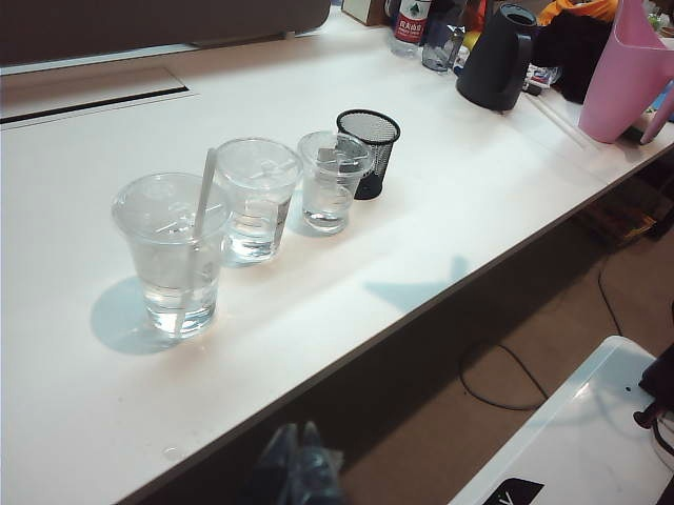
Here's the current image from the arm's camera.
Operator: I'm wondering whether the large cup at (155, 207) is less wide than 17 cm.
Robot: Yes
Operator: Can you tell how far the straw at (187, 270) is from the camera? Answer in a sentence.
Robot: The camera is 43.2 cm from the straw at (187, 270).
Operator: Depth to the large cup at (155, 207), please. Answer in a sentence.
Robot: It's roughly 40.5 cm from the lens.
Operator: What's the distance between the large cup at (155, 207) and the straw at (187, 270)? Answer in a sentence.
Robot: The distance is about 6.3 cm.
